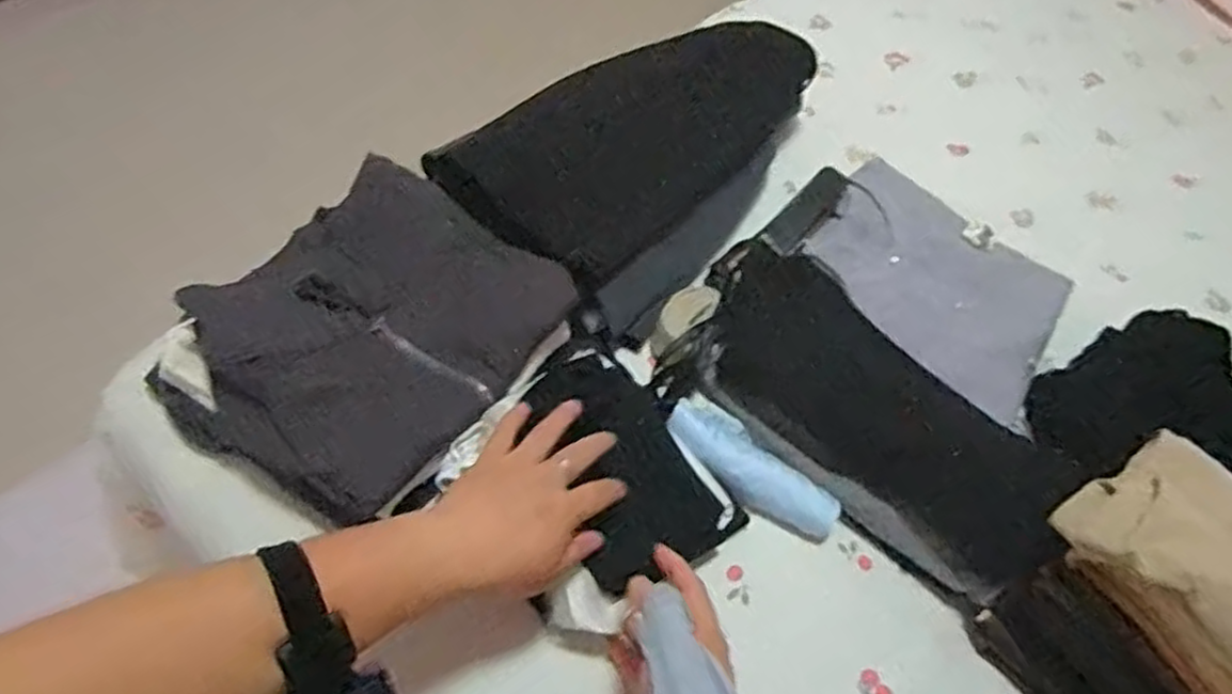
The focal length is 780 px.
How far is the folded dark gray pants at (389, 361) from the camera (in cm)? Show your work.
Opposite edges: (201, 450), (452, 199)
Real size ~ 27.6 cm
Size in pixels = sqrt((452 - 201)**2 + (450 - 199)**2) = 355 px
Distance from the camera = focal length * real size / size in pixels = 780 * 27.6 / 355 = 60.6 cm
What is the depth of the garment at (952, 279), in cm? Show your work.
Opposite edges: (820, 225), (1035, 374)
Real size ~ 26.8 cm
Size in pixels = sqrt((1035 - 820)**2 + (374 - 225)**2) = 262 px
Distance from the camera = focal length * real size / size in pixels = 780 * 26.8 / 262 = 79.8 cm
